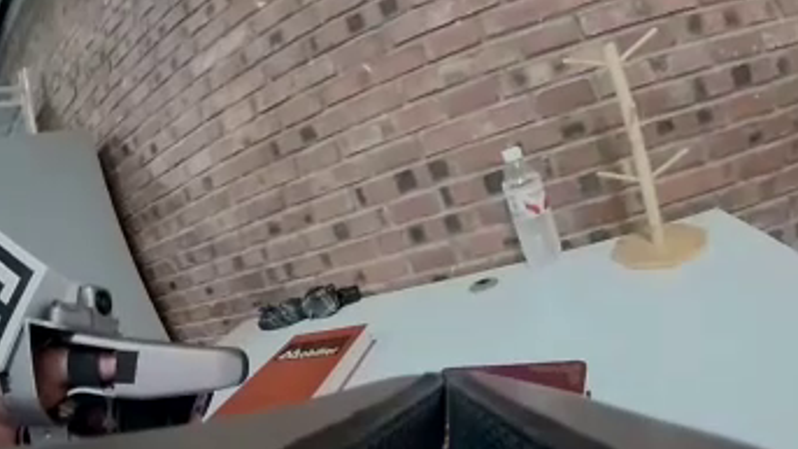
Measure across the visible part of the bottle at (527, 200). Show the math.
True size ≈ 21.3 cm
Opposite edges: (511, 147), (546, 260)
Size in pixels = √((546 − 511)² + (260 − 147)²) = 118 px
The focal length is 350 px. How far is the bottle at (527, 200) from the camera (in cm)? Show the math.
Distance = focal length × true size ÷ size in pixels = 350 × 21.3 ÷ 118 = 63.2 cm
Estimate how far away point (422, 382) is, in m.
0.103
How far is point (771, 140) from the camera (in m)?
0.552
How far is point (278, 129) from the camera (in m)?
0.773
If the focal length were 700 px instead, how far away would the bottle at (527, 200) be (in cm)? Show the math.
Distance = focal length × true size ÷ size in pixels = 700 × 21.3 ÷ 118 = 126.4 cm
